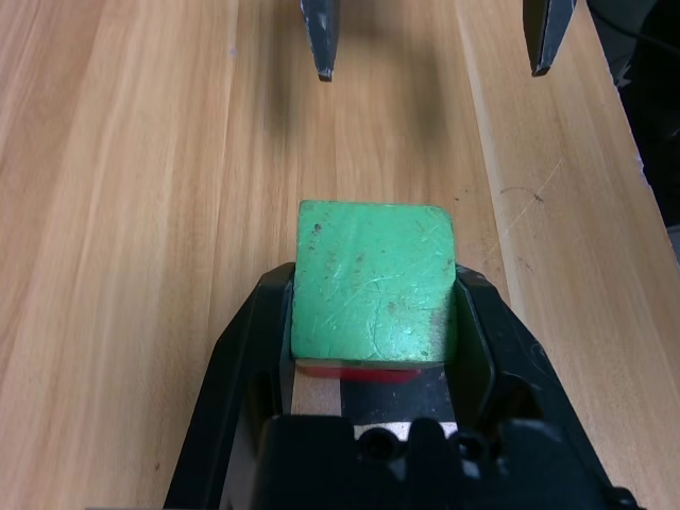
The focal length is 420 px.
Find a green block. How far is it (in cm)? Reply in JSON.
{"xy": [374, 303], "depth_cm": 10.7}
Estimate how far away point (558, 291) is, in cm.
18.4
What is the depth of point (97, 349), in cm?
16.0
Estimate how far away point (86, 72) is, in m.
0.21
